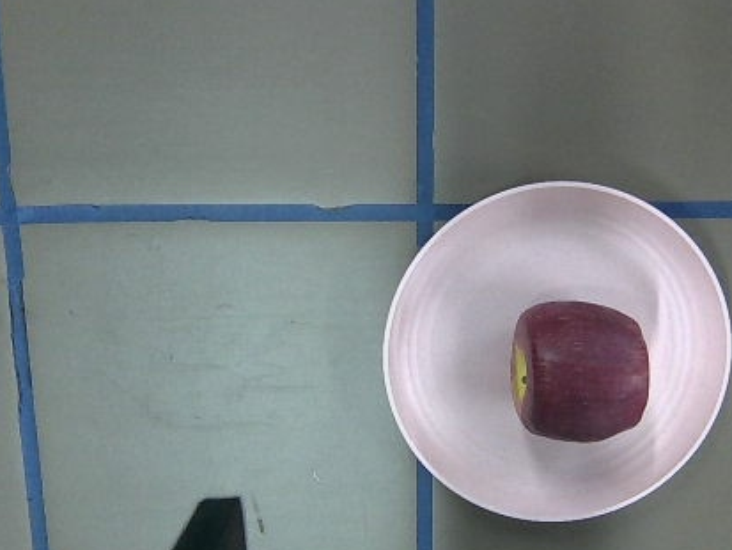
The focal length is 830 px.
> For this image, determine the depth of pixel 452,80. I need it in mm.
Pixel 452,80 sits about 469 millimetres away.
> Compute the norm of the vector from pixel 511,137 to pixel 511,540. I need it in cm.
About 24.7 centimetres apart.
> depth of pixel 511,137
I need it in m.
Its depth is about 0.471 metres.
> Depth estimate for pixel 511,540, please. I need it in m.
Maybe 0.506 metres.
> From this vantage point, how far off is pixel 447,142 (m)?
Pixel 447,142 sits about 0.474 metres away.
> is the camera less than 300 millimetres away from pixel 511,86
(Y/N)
N.
